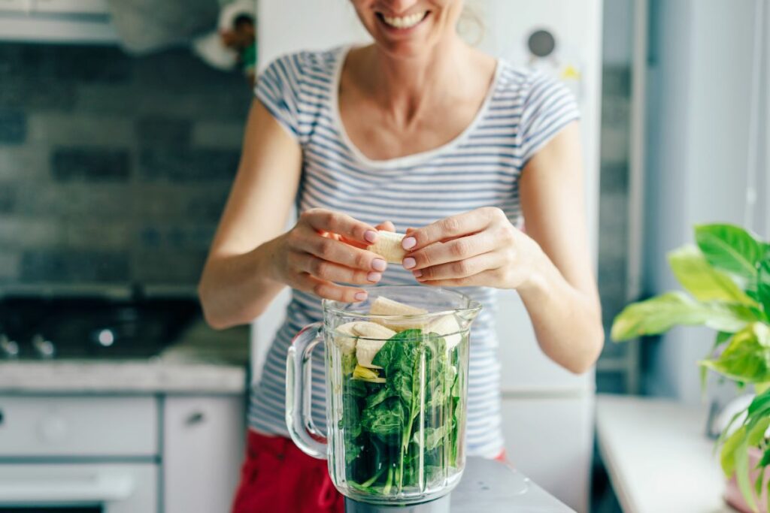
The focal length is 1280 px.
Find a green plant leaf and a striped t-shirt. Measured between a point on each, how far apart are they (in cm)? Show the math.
Green plant leaf: at (677, 315), depth ≈ 158.3 cm
Striped t-shirt: at (406, 204), depth ≈ 164.5 cm
Offset across the image ≈ 36.2 cm
Depth offset = 164.5 - 158.3 = 6.2 cm
Distance = √(offset across the image² + depth offset²) = √(36.2² + 6.2²) = 36.7 cm
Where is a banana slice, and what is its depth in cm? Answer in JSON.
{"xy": [395, 310], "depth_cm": 125.7}
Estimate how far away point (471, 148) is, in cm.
164.4
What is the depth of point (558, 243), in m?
1.584
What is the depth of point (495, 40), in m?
2.196
